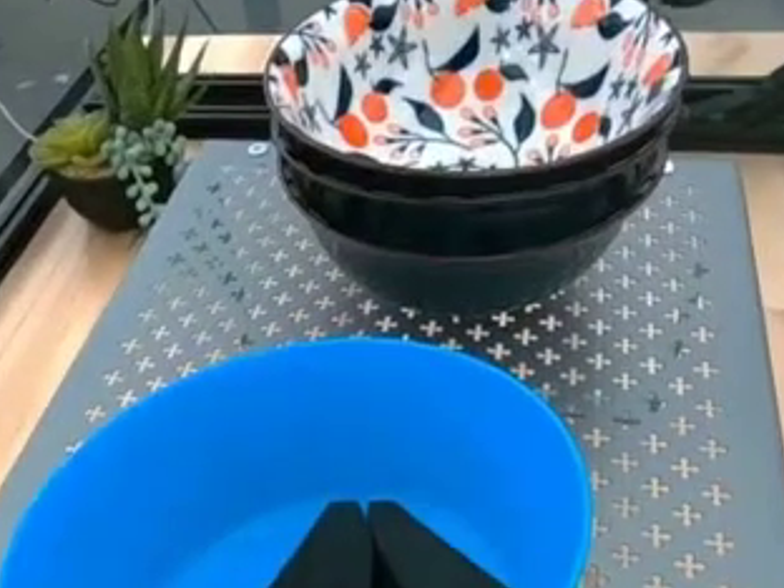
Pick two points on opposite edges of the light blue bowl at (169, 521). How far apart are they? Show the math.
True span ≈ 11.8 cm
Opposite edges: (3, 566), (577, 450)
Span in the image = √((577 - 3)² + (566 - 450)²) = 586 px
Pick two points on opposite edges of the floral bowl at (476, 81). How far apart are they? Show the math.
True span ≈ 11.9 cm
Opposite edges: (265, 86), (687, 74)
Span in the image = √((687 - 265)² + (86 - 74)²) = 422 px
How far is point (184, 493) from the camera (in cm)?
20.3
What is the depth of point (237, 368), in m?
0.204
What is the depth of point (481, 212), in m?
0.210
